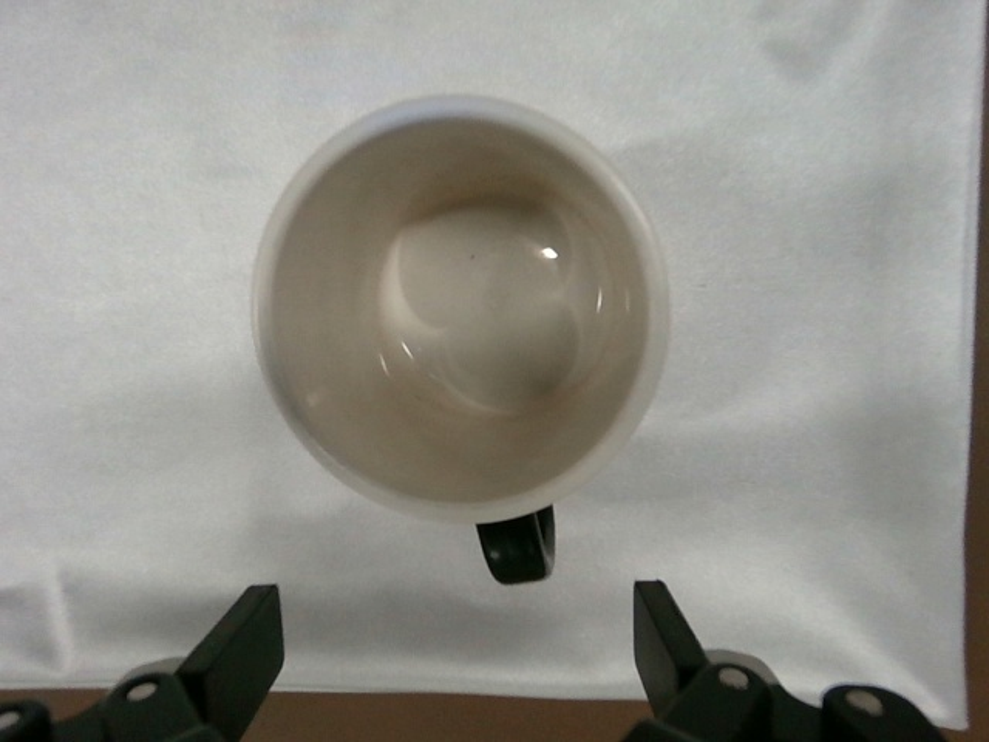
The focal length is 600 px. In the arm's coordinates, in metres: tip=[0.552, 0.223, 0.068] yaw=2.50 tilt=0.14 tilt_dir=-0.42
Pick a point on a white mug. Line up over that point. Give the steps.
White mug: pixel (461, 303)
Where the gripper would land: (489, 510)
Offset right in the image ≈ -0.010 m
Offset up in the image ≈ 0.076 m
Image right, in the arm's axes = (cos(yaw), sin(yaw)) = (cos(2.50), sin(2.50)) = (-0.801, 0.598)
Image up, in the arm's axes = (-sin(yaw), cos(yaw)) = (-0.598, -0.801)
Move = offset right × image right + offset up × image up = -0.010 × (-0.801, 0.598) + 0.076 × (-0.598, -0.801) = (-0.037, -0.067) m
Goal = tip + move = (0.552, 0.223) + (-0.037, -0.067) = (0.515, 0.156) m
Distance to move = √((-0.037)² + (-0.067)²) = 0.077 m
Lined up already (within 0.02 m)? 0.077 ≥ 0.02, so no
